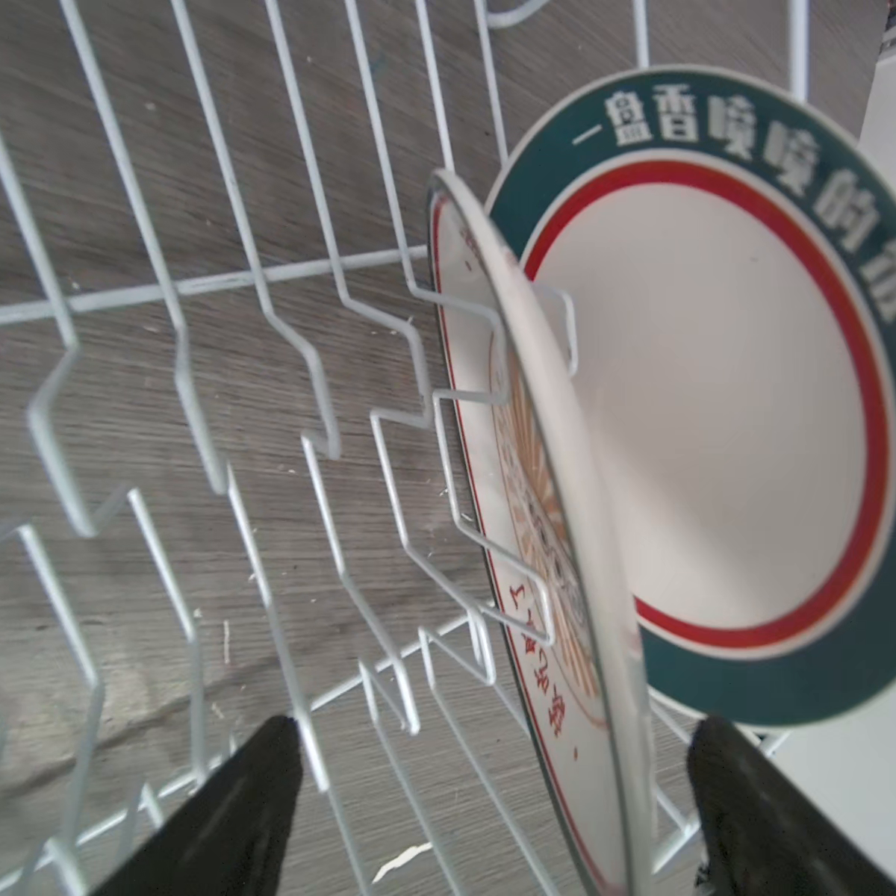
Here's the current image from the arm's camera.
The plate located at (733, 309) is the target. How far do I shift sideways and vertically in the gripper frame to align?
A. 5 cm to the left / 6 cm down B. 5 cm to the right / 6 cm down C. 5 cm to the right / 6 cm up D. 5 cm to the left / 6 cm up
C
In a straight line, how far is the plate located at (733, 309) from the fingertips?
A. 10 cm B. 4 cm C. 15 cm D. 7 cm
A
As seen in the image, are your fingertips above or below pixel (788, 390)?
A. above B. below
B
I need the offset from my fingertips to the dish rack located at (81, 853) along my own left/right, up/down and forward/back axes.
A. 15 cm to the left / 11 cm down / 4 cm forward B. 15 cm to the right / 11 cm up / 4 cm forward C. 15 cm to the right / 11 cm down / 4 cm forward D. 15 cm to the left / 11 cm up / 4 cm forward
A
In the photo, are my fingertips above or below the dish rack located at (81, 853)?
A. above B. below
A
